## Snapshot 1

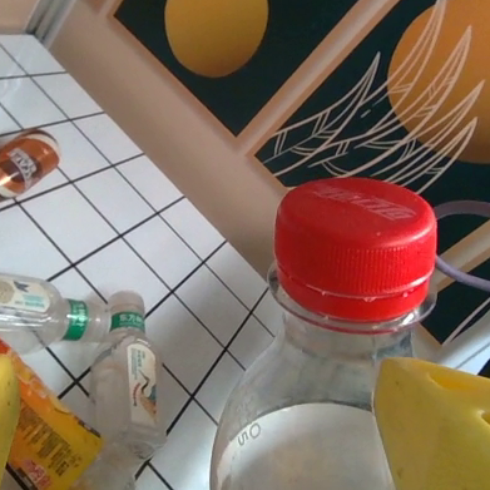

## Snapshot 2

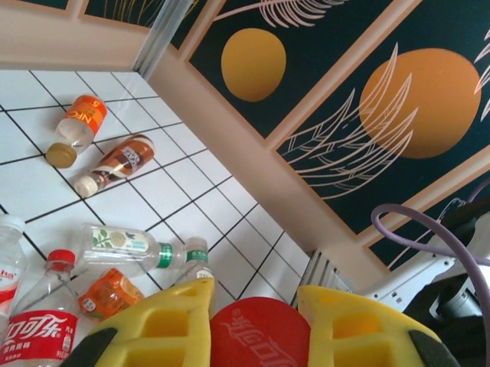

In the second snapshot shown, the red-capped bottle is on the left.
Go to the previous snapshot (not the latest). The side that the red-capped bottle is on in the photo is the right.
